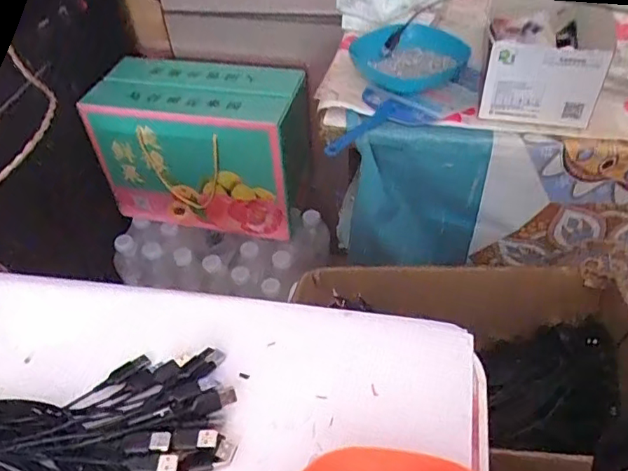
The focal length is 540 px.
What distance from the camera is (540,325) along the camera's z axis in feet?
2.64

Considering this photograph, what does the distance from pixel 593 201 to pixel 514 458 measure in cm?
31.3

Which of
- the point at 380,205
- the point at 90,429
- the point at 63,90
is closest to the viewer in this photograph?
the point at 90,429

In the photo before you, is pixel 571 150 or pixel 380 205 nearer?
pixel 571 150

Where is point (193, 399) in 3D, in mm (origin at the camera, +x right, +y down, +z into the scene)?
(-91, 123, 408)

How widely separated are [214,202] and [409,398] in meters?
0.56

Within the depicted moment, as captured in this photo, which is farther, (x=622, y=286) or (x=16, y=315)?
(x=622, y=286)

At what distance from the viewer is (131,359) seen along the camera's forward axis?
46.0 cm

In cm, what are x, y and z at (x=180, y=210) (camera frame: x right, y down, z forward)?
(-22.8, -4.2, 92.8)

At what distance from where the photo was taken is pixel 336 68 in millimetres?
664

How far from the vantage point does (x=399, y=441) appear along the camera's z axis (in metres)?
0.41

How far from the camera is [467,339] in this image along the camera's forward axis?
0.45m

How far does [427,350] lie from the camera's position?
17.75 inches

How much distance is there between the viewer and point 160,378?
17.03 inches

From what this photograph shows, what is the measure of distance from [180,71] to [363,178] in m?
0.36

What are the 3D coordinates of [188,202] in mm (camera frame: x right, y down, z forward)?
(-209, -54, 908)

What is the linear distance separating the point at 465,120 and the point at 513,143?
0.06 metres

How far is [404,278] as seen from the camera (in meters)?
0.81

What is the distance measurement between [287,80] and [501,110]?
33.4 centimetres

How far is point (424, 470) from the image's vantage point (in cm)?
35.9

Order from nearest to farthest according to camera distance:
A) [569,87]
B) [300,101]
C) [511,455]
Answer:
[511,455], [569,87], [300,101]

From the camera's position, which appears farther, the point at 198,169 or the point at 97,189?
the point at 97,189

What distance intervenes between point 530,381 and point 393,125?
0.38 meters
